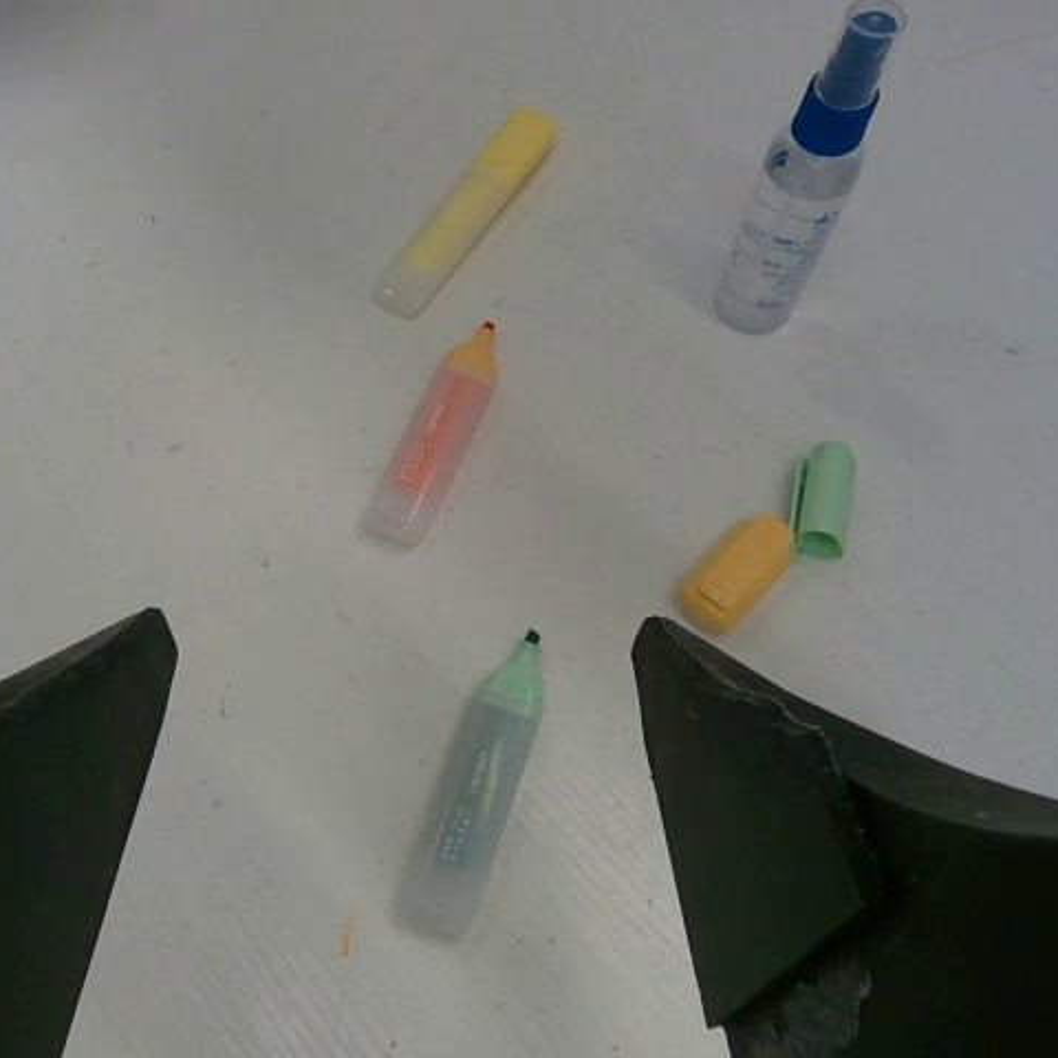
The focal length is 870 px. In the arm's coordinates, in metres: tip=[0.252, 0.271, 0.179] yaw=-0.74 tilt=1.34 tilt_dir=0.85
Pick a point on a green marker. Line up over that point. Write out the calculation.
Green marker: at (497, 732)
Going straight down, the gripper lands at: (447, 792)
Error right in the image ≈ 0.017 m
Error up in the image ≈ 0.018 m
Image right, in the arm's axes = (cos(yaw), sin(yaw)) = (cos(-0.74), sin(-0.74)) = (0.738, -0.674)
Image up, in the arm's axes = (-sin(yaw), cos(yaw)) = (0.674, 0.738)
Move = error right × image right + error up × image up = 0.017 × (0.738, -0.674) + 0.018 × (0.674, 0.738) = (0.025, 0.002) m
Target = tip + move = (0.252, 0.271) + (0.025, 0.002) = (0.277, 0.273) m
Distance to move = √(0.025² + 0.002²) = 0.025 m
Lined up to begin with (within 0.02 m)? 0.025 ≥ 0.02, so no
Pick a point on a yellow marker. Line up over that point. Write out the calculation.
Yellow marker: at (512, 155)
Going straight down, the gripper lands at: (447, 792)
Error right in the image ≈ 0.029 m
Error up in the image ≈ 0.273 m
Image right, in the arm's axes = (cos(yaw), sin(yaw)) = (cos(-0.74), sin(-0.74)) = (0.738, -0.674)
Image up, in the arm's axes = (-sin(yaw), cos(yaw)) = (0.674, 0.738)
Move = error right × image right + error up × image up = 0.029 × (0.738, -0.674) + 0.273 × (0.674, 0.738) = (0.205, 0.182) m
Target = tip + move = (0.252, 0.271) + (0.205, 0.182) = (0.457, 0.453) m
Distance to move = √(0.205² + 0.182²) = 0.274 m
Lined up to begin with (within 0.02 m)? 0.274 ≥ 0.02, so no
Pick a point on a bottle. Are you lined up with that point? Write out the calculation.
Bottle: at (805, 181)
Going straight down, the gripper lands at: (447, 792)
Error right in the image ≈ 0.124 m
Error up in the image ≈ 0.185 m
Image right, in the arm's axes = (cos(yaw), sin(yaw)) = (cos(-0.74), sin(-0.74)) = (0.738, -0.674)
Image up, in the arm's axes = (-sin(yaw), cos(yaw)) = (0.674, 0.738)
Move = error right × image right + error up × image up = 0.124 × (0.738, -0.674) + 0.185 × (0.674, 0.738) = (0.216, 0.053) m
Target = tip + move = (0.252, 0.271) + (0.216, 0.053) = (0.468, 0.324) m
Distance to move = √(0.216² + 0.053²) = 0.222 m
Lined up (within 0.02 m)? 0.222 ≥ 0.02, so no
